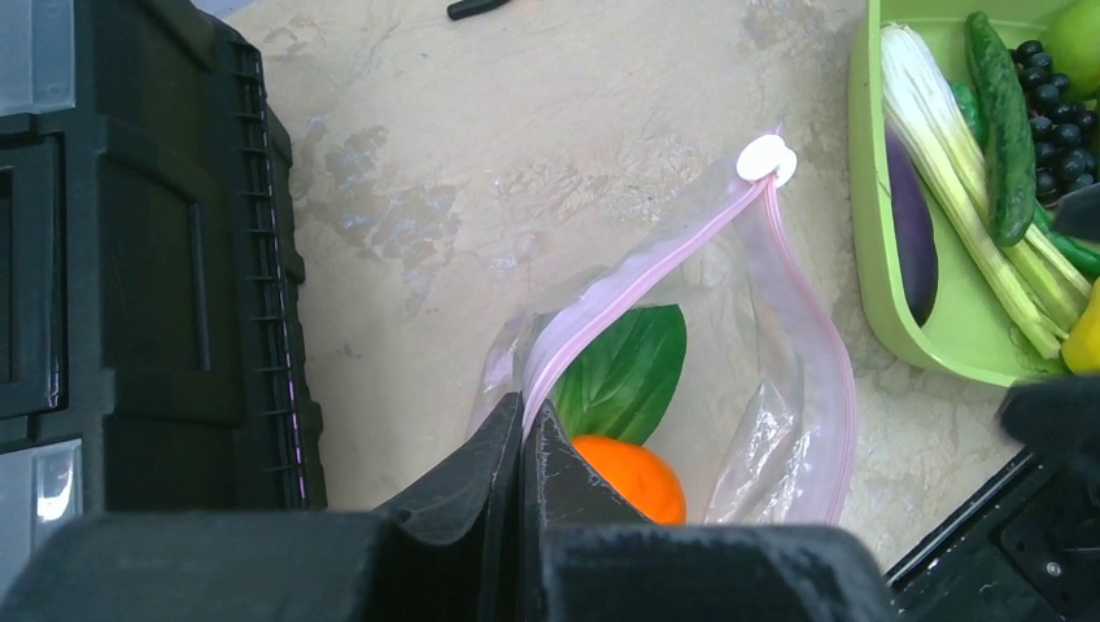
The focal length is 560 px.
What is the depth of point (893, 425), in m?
0.43
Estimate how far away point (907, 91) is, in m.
0.45
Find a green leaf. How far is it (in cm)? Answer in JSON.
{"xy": [616, 385], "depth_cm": 32.0}
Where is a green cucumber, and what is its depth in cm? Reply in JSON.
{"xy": [1009, 149], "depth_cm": 41.8}
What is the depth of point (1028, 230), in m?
0.40
